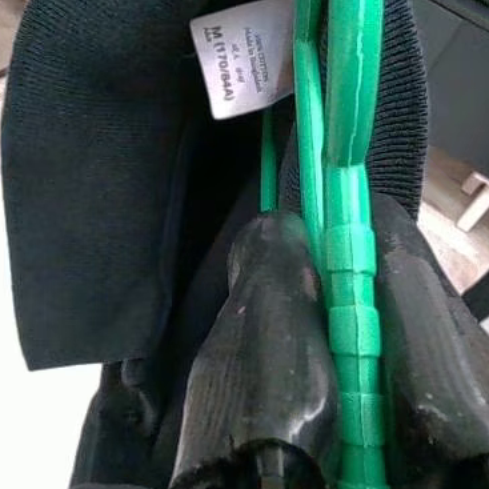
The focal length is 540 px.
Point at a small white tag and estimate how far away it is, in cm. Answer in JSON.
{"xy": [243, 43], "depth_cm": 12.1}
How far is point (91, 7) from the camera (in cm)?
11.3
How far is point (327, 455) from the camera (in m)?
0.055
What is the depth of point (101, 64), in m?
0.123
